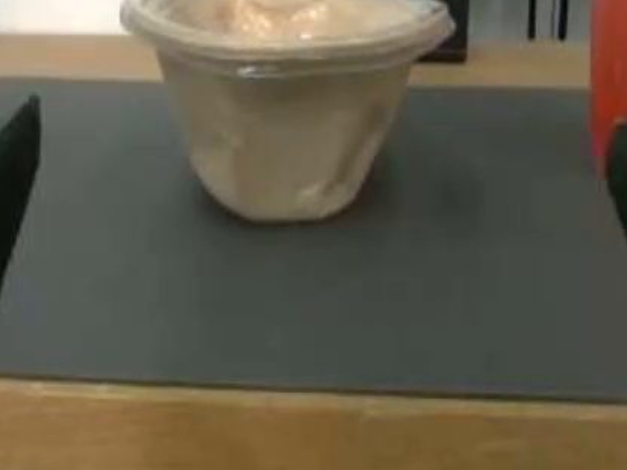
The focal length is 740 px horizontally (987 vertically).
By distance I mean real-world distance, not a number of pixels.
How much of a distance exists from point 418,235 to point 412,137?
0.143 m

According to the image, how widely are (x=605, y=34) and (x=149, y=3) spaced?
0.755ft

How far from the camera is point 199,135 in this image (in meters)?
0.305

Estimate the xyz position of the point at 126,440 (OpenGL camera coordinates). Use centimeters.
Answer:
(-5.6, -4.6, -22.2)

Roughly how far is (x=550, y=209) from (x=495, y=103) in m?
0.200

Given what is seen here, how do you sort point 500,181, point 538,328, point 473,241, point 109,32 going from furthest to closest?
point 109,32 > point 500,181 > point 473,241 > point 538,328

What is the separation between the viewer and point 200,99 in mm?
290

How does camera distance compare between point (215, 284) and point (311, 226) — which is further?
point (311, 226)

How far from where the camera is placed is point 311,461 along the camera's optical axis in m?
0.222

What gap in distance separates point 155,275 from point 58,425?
0.071 meters

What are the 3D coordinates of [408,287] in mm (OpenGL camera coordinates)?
(35, -14, -280)

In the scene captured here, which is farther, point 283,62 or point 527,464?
point 283,62

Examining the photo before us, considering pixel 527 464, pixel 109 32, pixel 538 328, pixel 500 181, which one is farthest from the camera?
pixel 109 32

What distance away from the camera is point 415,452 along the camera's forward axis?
0.725 ft

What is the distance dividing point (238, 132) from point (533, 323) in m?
0.121

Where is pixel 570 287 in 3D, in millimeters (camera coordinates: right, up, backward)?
(94, -14, -280)

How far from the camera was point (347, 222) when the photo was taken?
33.2cm

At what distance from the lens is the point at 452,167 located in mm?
406

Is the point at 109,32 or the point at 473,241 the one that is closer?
the point at 473,241

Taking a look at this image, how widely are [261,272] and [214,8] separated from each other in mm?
175

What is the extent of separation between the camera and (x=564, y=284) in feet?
0.927

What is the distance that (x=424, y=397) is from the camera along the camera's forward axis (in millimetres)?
220

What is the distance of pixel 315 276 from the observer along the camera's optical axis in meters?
0.286
